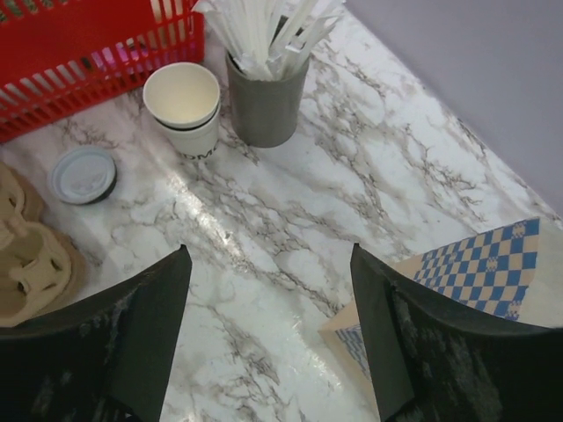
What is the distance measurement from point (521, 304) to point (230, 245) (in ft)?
1.173

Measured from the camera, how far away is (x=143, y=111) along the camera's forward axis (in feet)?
1.790

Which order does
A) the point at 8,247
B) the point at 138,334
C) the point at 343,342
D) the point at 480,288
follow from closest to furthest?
1. the point at 138,334
2. the point at 480,288
3. the point at 343,342
4. the point at 8,247

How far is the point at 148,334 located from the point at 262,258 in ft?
1.272

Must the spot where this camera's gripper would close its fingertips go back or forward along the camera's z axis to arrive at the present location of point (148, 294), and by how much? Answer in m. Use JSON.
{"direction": "back", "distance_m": 0.044}

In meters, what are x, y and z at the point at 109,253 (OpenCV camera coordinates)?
(-0.241, 0.056, 0.475)

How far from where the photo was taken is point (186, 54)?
0.544 m

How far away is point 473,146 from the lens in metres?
0.577

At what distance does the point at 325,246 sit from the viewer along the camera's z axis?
1.651ft

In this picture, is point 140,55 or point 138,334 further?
point 140,55

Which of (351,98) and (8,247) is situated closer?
(8,247)

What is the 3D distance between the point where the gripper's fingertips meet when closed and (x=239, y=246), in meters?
0.350

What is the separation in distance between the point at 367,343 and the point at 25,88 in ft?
1.695

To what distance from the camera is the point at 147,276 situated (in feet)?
0.364

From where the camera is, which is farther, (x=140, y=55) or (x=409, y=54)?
(x=409, y=54)

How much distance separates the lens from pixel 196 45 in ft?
1.754

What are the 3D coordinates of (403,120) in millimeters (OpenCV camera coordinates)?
(201, -155, 581)

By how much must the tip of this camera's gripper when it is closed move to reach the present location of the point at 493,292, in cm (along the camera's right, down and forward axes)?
(15.9, 3.8, 10.0)

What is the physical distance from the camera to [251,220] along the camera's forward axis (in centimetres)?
50.6

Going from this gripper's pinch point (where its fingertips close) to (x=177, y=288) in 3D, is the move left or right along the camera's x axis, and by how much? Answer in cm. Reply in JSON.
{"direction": "left", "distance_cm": 3.5}

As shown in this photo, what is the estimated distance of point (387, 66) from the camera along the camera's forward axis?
613mm

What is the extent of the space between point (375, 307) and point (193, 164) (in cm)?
45.7

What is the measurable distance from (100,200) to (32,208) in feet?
0.268

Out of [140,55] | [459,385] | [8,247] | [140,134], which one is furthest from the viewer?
[140,134]

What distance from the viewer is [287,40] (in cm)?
43.2

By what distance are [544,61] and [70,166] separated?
2.176 ft

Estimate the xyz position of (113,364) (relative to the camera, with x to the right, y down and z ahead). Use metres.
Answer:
(-0.042, 0.037, 0.084)
